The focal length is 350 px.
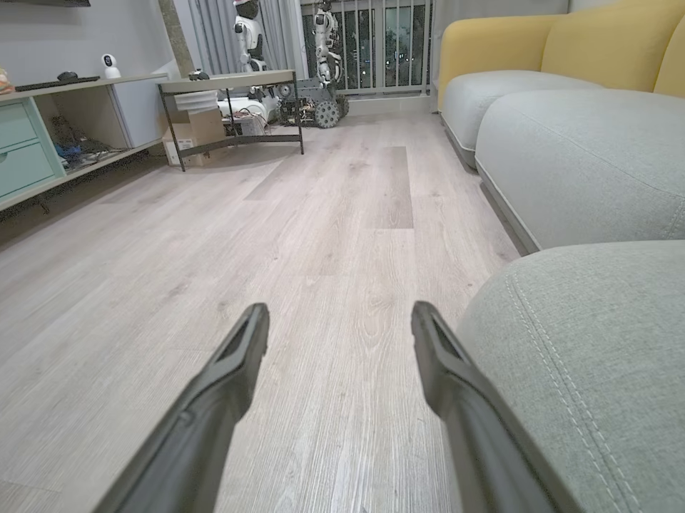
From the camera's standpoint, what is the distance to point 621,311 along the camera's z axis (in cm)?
26.3

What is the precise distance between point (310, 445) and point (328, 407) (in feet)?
0.25

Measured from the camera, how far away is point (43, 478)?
0.55m

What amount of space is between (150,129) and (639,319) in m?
2.40

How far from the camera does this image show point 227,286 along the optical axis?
99.8cm

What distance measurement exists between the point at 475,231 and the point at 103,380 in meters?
1.08

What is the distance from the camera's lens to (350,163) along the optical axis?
2037 millimetres

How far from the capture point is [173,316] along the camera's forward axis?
2.947ft

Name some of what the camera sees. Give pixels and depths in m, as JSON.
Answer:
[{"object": "seat", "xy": [631, 356], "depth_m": 0.228}, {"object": "small table", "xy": [252, 80], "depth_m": 1.876}]

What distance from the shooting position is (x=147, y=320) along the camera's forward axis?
2.919 feet

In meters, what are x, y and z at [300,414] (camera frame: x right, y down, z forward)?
(-0.072, 0.277, 0.624)

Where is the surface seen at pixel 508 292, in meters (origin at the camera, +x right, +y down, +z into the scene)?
(0.157, 0.034, 0.341)

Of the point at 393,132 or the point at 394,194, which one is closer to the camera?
the point at 394,194

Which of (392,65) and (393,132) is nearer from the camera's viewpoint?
(393,132)

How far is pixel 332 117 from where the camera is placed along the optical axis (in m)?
3.14

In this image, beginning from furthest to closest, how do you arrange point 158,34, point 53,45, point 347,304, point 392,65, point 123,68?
1. point 392,65
2. point 158,34
3. point 123,68
4. point 53,45
5. point 347,304

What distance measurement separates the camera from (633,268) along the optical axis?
308mm

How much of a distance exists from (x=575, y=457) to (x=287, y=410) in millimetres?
516
